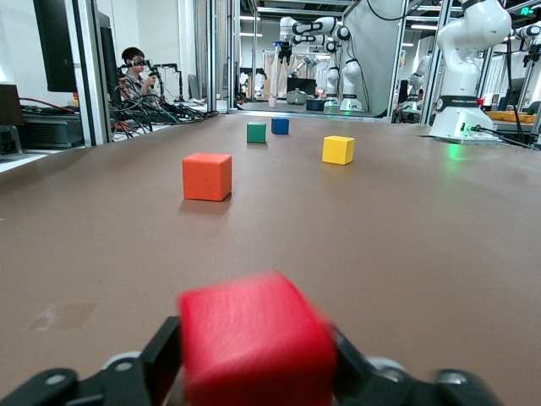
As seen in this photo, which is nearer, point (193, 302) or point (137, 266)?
point (193, 302)

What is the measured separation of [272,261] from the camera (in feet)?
0.859

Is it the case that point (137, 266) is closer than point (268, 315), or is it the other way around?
point (268, 315)

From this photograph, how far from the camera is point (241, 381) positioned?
10.8 centimetres

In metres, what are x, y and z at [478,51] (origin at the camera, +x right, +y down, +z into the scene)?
(0.676, -0.511, 1.068)

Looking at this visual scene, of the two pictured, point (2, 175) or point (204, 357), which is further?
point (2, 175)

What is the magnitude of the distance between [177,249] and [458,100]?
114.1cm

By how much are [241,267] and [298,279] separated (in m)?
0.045

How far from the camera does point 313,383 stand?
119mm

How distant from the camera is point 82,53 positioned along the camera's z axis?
23.49 inches

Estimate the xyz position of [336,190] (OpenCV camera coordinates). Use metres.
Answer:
(0.089, -0.022, 0.466)

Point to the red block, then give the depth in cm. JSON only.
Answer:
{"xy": [254, 342], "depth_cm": 11.5}

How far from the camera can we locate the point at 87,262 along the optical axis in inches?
9.70

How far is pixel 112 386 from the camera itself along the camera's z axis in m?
0.099

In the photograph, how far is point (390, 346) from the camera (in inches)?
6.99

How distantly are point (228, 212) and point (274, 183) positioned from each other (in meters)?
0.139

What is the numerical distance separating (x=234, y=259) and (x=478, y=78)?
1.178 meters

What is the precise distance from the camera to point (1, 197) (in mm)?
375
